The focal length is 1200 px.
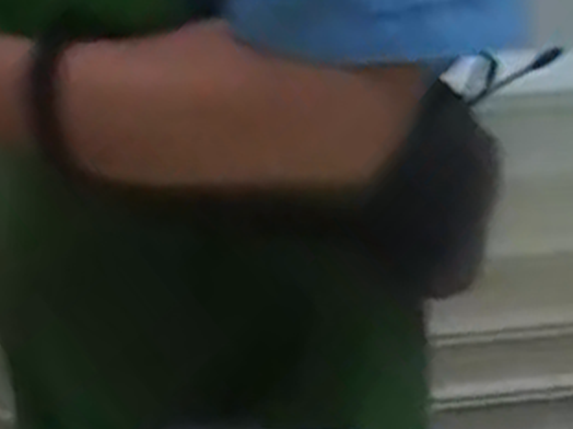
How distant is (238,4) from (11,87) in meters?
0.15

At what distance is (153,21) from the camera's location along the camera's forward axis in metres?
0.63

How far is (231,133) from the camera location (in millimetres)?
678

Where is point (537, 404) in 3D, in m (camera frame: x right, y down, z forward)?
(0.397, 0.301, 1.866)

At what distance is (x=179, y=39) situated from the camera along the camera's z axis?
2.045 ft

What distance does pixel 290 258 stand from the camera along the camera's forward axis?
800 millimetres

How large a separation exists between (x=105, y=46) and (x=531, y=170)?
1.12 metres

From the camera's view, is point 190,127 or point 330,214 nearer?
point 190,127

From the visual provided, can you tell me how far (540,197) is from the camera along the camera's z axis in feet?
5.57

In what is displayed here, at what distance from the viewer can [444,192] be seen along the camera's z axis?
2.731 ft

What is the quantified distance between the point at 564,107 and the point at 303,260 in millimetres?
933

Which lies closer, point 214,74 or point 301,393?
point 214,74

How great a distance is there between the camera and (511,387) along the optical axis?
184.1 centimetres

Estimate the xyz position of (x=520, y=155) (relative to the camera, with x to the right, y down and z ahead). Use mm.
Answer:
(325, -82, 1652)

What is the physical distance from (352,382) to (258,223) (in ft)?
0.50

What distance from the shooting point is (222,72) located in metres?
0.64

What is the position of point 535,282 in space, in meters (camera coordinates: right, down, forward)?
(0.370, 0.101, 1.761)

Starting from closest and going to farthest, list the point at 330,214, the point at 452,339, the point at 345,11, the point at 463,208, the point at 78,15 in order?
the point at 345,11
the point at 78,15
the point at 330,214
the point at 463,208
the point at 452,339

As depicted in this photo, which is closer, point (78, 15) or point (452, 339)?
point (78, 15)

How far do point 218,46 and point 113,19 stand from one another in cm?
5.8

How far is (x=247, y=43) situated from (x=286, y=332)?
0.851 feet

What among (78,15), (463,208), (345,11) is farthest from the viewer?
(463,208)

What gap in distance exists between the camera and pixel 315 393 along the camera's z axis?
0.85m
